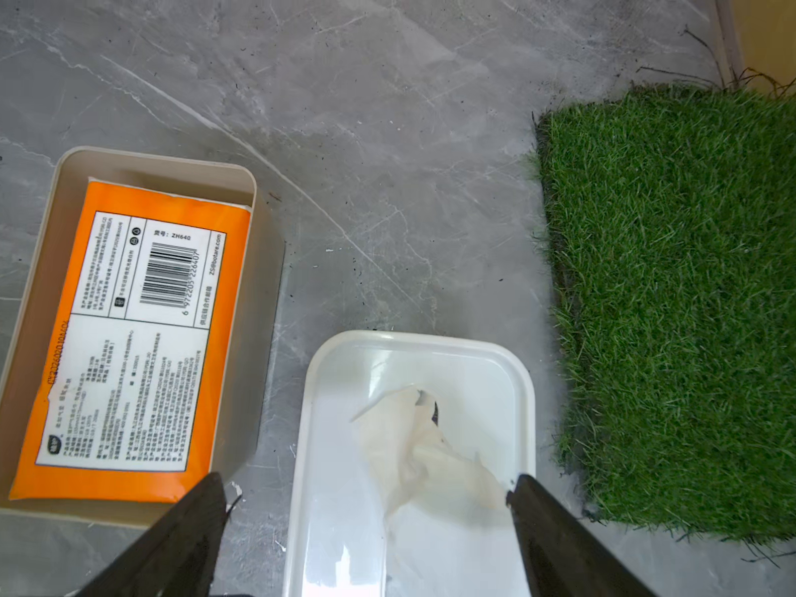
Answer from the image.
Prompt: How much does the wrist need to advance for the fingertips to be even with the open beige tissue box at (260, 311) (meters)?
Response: 0.138

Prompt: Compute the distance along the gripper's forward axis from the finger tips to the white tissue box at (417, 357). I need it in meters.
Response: 0.089

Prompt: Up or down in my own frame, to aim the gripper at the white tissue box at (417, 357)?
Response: down

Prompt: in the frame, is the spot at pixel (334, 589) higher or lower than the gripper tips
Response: Lower

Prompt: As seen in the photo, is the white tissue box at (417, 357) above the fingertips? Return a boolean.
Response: True

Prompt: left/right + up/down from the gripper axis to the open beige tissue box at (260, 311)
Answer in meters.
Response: left by 0.071 / down by 0.021

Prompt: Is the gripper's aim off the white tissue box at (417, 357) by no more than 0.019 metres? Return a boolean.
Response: False

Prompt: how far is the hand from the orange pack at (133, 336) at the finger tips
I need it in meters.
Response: 0.150

